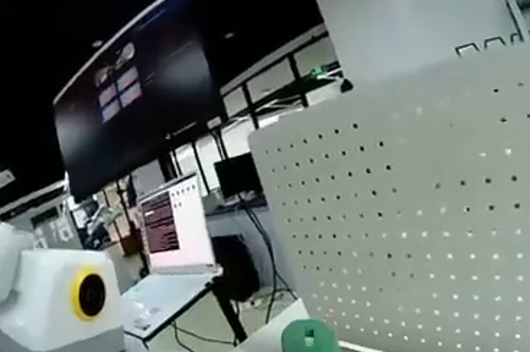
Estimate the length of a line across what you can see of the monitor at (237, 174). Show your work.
Real span ≈ 35.4 cm
Opposite edges: (232, 157), (242, 192)
Span in the image = √((242 − 232)² + (192 − 157)²) = 36 px
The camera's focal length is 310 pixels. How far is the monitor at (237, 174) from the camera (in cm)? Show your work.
Depth = focal length × real span / span in the image = 310 × 35.4 / 36 = 304.8 cm
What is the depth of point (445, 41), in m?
2.039
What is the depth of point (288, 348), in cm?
12.5
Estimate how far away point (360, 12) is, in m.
2.321
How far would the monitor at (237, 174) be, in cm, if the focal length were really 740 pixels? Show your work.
Depth = focal length × real span / span in the image = 740 × 35.4 / 36 = 727.7 cm
